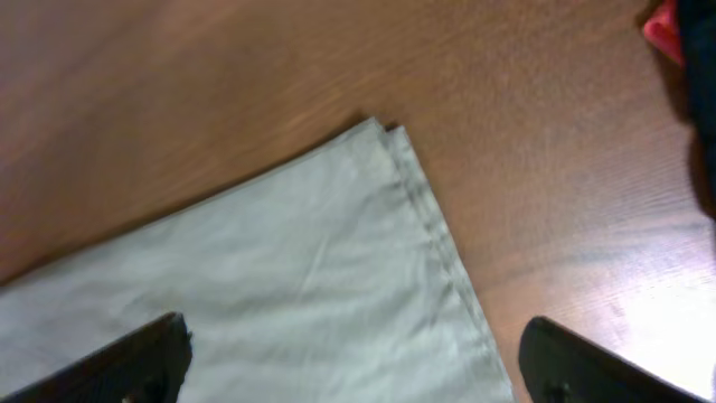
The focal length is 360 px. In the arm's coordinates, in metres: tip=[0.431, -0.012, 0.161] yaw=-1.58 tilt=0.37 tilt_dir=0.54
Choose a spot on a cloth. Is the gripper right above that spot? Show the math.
Cloth: pixel (307, 269)
Going straight down, the gripper lands at: (403, 223)
Gap right in the picture ≈ -0.073 m
Gap up in the picture ≈ -0.040 m
Picture right, in the arm's axes = (cos(yaw), sin(yaw)) = (cos(-1.58), sin(-1.58)) = (-0.009, -1.000)
Picture up, in the arm's axes = (-sin(yaw), cos(yaw)) = (1.000, -0.009)
Move = gap right × picture right + gap up × picture up = -0.073 × (-0.009, -1.000) + (-0.040) × (1.000, -0.009) = (-0.039, 0.073) m
Target = tip + move = (0.431, -0.012) + (-0.039, 0.073) = (0.392, 0.061) m
Distance to move = √((-0.039)² + 0.073²) = 0.083 m
Lined up (within 0.02 m)? 0.083 ≥ 0.02, so no
